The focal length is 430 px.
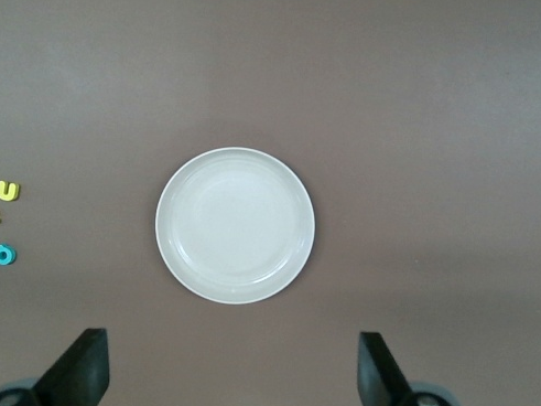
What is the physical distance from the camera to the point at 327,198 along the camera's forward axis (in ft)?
1.82

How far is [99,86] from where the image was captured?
53.5 centimetres

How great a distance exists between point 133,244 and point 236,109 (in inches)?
8.73

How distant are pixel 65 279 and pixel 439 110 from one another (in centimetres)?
53.7

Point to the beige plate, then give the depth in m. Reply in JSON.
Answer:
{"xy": [235, 225], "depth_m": 0.554}

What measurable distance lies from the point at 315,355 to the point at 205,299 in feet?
0.55

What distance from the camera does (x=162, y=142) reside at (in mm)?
545

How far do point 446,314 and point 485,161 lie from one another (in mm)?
208

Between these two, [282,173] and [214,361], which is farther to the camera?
[214,361]

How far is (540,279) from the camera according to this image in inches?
22.39

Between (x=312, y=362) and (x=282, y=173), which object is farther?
(x=312, y=362)

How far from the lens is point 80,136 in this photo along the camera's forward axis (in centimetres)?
54.3

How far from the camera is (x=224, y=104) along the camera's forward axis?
0.54 metres

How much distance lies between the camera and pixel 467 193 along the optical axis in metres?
0.55

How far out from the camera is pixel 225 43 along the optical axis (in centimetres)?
52.8

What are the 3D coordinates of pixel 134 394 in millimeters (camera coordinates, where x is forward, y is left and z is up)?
(588, 186, -262)

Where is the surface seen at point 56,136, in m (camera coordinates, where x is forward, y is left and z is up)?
(0.543, 0.277, 0.086)

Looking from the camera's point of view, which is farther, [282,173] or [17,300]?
[17,300]
